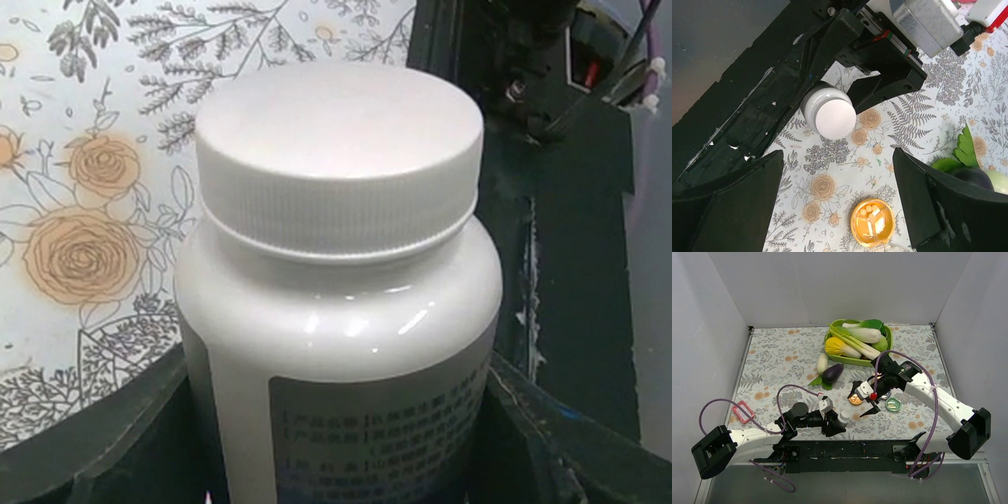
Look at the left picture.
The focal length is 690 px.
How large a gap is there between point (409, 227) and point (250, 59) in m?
0.261

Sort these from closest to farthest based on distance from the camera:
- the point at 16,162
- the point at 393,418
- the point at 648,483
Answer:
the point at 648,483 < the point at 393,418 < the point at 16,162

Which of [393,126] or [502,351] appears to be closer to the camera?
[393,126]

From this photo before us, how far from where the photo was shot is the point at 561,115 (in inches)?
14.73

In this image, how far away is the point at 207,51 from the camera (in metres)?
0.318

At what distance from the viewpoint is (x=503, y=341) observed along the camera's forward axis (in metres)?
0.297

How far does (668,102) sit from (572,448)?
406 mm

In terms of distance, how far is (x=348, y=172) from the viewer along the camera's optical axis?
8.0 centimetres

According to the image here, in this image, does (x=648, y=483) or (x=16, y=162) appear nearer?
(x=648, y=483)

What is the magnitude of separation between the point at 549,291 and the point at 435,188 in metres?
0.249

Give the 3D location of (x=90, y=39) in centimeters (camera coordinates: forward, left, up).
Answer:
(30.0, 10.5, 9.1)

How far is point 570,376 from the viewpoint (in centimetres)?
29.6

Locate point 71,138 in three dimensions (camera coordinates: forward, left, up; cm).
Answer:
(27.2, 10.3, 4.4)

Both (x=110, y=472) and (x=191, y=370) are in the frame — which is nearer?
(x=110, y=472)

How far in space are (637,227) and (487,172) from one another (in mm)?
90

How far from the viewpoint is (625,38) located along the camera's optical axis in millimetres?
444

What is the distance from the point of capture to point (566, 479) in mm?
75

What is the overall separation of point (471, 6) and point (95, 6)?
0.677 feet

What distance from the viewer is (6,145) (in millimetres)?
262

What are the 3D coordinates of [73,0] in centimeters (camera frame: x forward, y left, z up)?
(30.7, 11.6, 11.0)

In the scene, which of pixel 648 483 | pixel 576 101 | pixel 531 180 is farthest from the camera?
pixel 576 101

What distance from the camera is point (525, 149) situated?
361 mm

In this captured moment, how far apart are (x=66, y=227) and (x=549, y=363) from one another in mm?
203
